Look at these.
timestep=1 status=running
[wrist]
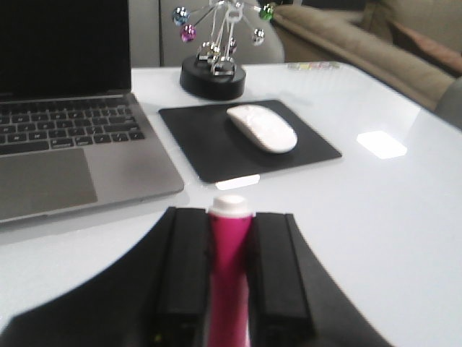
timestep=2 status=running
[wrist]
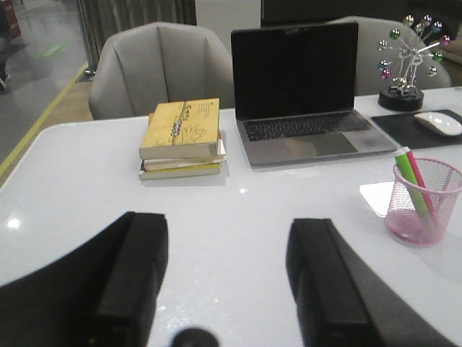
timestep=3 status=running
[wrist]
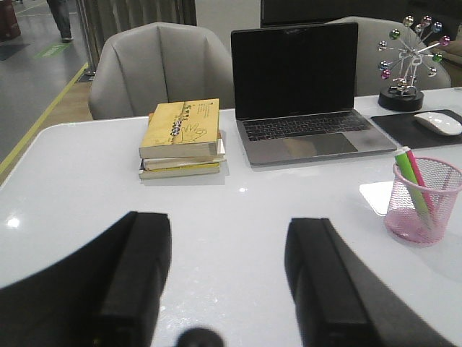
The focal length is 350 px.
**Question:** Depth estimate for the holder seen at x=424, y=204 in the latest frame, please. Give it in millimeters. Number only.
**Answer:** 468

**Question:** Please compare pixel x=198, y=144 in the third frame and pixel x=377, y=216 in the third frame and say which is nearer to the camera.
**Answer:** pixel x=377, y=216 in the third frame

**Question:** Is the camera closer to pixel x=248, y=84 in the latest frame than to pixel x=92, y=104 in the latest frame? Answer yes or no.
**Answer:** yes

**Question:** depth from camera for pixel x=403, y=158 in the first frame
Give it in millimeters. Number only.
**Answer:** 505

